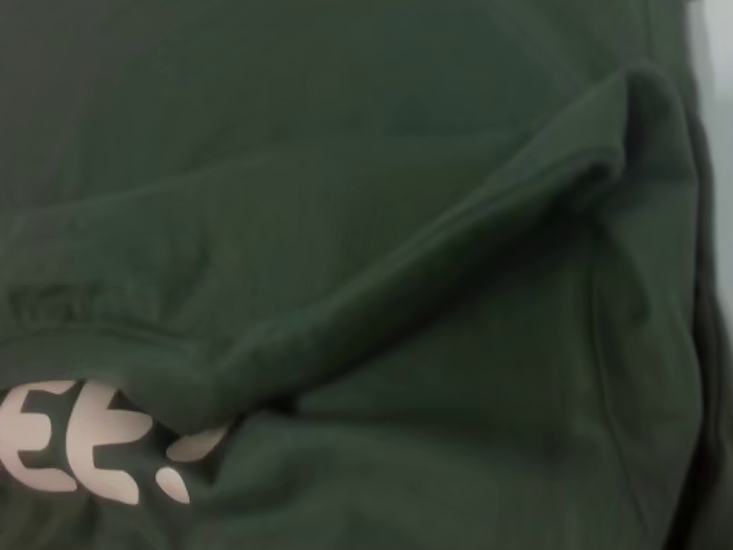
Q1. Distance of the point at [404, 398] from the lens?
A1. 28.7 cm

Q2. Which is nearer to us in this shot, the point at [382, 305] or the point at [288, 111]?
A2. the point at [382, 305]

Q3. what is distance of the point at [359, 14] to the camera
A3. 39.3 cm

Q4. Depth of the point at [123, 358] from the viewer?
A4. 35.2 cm

